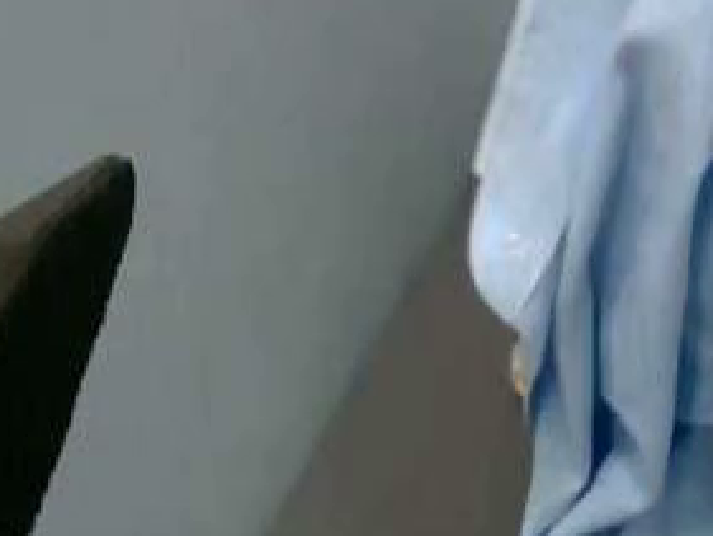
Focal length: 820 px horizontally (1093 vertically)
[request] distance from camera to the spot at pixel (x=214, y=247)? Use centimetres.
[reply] approximately 50.4 centimetres
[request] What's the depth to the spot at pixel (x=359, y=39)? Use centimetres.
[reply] approximately 59.8 centimetres
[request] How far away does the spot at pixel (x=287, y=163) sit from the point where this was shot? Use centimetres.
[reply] approximately 54.8 centimetres
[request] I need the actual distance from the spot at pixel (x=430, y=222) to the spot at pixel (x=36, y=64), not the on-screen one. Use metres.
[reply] approximately 0.320 metres
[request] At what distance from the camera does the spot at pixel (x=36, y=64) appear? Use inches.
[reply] approximately 16.9 inches
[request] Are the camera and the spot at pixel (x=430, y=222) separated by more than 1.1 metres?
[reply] no
